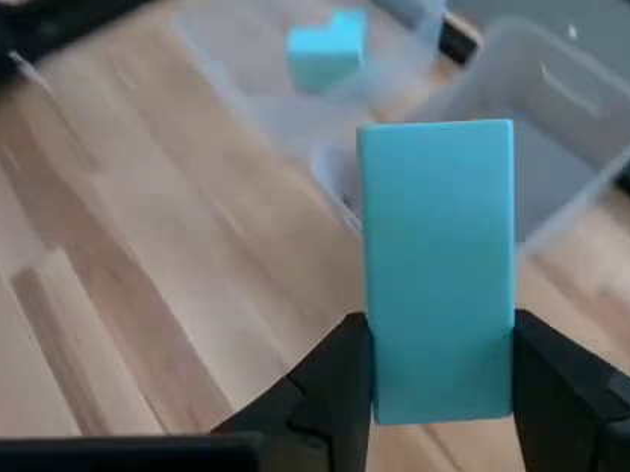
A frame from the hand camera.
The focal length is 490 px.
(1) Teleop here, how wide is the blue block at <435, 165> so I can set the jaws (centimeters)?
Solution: It measures about 2.9 centimeters.
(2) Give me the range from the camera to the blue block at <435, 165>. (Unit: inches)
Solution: Its depth is about 3.7 inches.
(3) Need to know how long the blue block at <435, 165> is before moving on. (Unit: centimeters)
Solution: It's 5.9 centimeters long.
